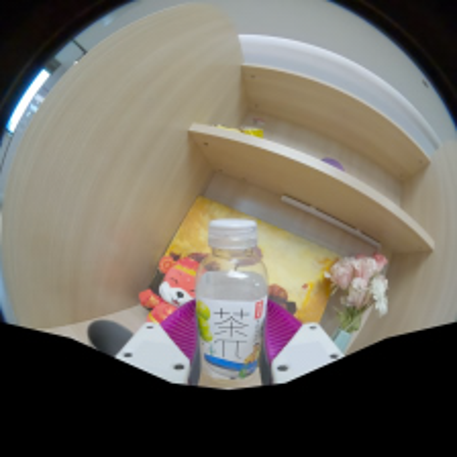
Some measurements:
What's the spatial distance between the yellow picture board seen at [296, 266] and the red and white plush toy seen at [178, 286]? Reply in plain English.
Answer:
The direct distance between the yellow picture board seen at [296, 266] and the red and white plush toy seen at [178, 286] works out to 31.8 centimetres.
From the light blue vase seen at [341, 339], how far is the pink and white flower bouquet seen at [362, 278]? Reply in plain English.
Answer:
The estimated distance from the pink and white flower bouquet seen at [362, 278] to the light blue vase seen at [341, 339] is 17.8 centimetres.
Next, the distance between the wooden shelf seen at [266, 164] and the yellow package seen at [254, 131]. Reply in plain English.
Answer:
The real-world distance between the wooden shelf seen at [266, 164] and the yellow package seen at [254, 131] is approximately 8.2 centimetres.
